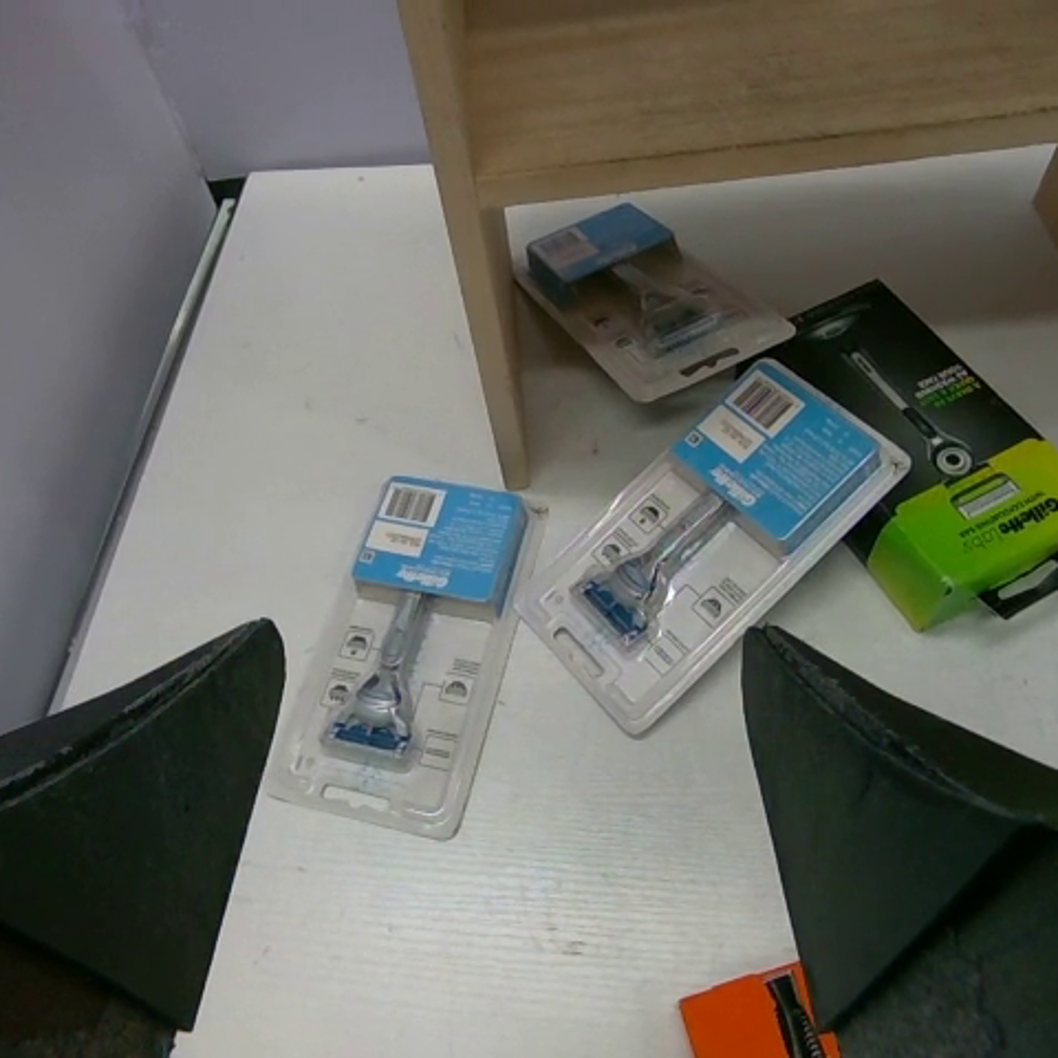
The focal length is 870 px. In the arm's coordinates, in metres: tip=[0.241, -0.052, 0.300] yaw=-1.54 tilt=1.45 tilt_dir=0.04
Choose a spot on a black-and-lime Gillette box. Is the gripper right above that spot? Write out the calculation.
Black-and-lime Gillette box: at (973, 530)
Where the gripper would land: (588, 915)
Error right in the picture: about 0.192 m
Error up in the picture: about 0.164 m
Picture right, in the arm's axes = (cos(yaw), sin(yaw)) = (cos(-1.54), sin(-1.54)) = (0.031, -1.000)
Picture up, in the arm's axes = (-sin(yaw), cos(yaw)) = (1.000, 0.031)
Move = error right * picture right + error up * picture up = 0.192 * (0.031, -1.000) + 0.164 * (1.000, 0.031) = (0.170, -0.187) m
New position = tip + move = (0.241, -0.052) + (0.170, -0.187) = (0.411, -0.239) m
Length of the move = sqrt(0.170^2 + (-0.187)^2) = 0.253 m
Lined up (within 0.02 m)? 0.253 >= 0.02, so no
